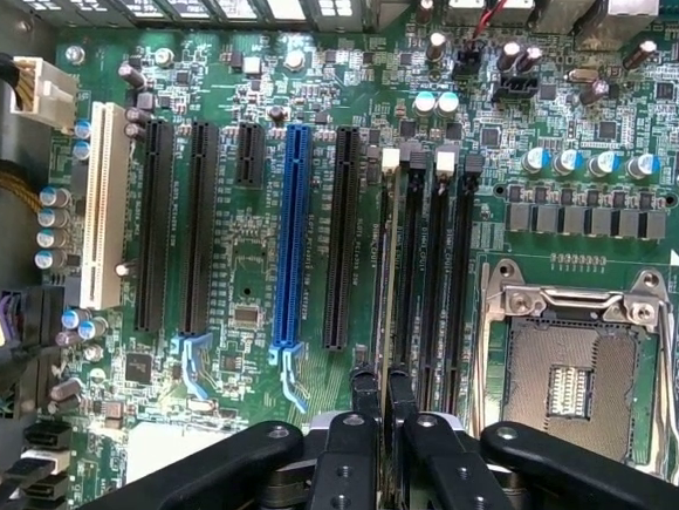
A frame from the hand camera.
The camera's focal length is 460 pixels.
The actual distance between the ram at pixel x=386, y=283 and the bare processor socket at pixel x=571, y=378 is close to 8cm.
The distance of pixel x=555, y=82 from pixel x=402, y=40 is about 6cm.
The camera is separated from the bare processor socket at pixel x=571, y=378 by 18cm.
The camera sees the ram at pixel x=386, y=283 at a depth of 19cm.
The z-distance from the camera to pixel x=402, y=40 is 19cm.
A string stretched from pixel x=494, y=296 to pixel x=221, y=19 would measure 16cm.
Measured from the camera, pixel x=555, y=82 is 18cm away.
